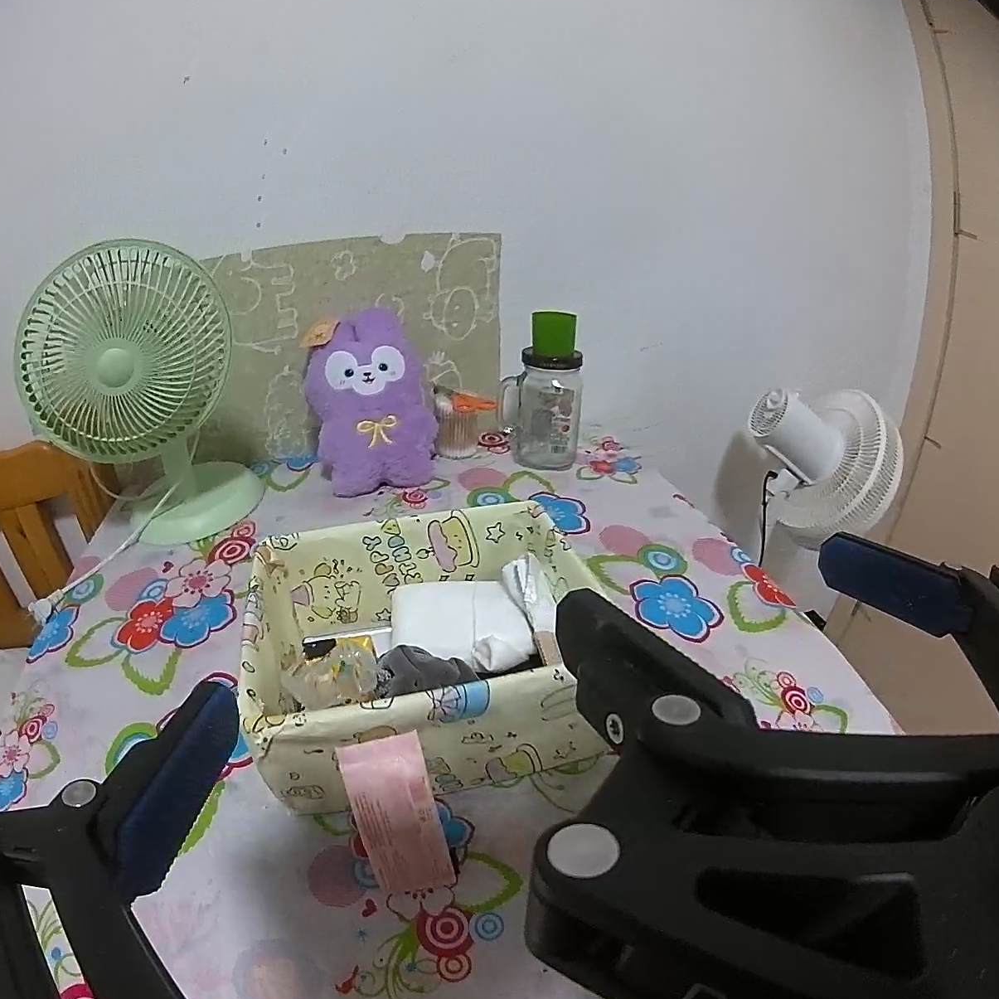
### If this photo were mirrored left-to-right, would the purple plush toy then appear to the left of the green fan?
Yes.

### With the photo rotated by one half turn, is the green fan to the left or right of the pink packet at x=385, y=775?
Right.

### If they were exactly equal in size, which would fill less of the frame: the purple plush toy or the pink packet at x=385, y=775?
The purple plush toy.

